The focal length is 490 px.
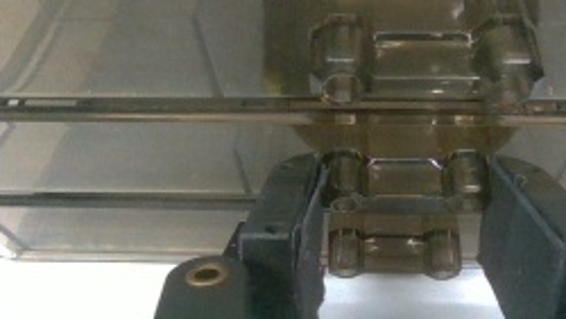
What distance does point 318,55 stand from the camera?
0.206ft

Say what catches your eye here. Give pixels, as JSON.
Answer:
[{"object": "smoky see-through plastic box", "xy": [103, 78]}]

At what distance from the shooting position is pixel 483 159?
84 millimetres

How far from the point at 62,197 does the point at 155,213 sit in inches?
0.73

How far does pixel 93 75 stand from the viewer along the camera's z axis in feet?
0.259

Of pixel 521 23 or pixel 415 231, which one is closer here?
pixel 521 23

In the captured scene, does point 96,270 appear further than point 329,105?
Yes

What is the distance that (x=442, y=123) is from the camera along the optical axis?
7.9 centimetres

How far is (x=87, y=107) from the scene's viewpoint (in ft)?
0.279

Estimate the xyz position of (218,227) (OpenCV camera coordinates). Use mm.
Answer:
(-15, 16, 118)

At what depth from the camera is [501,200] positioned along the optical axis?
82 mm

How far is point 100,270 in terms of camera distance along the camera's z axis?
0.154 metres

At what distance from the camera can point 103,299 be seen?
0.149 m

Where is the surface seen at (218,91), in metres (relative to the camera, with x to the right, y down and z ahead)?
(-0.010, -0.010, 0.078)

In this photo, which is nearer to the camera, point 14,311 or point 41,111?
point 41,111

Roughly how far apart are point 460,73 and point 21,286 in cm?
14.6

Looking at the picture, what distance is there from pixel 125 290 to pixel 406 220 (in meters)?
0.086
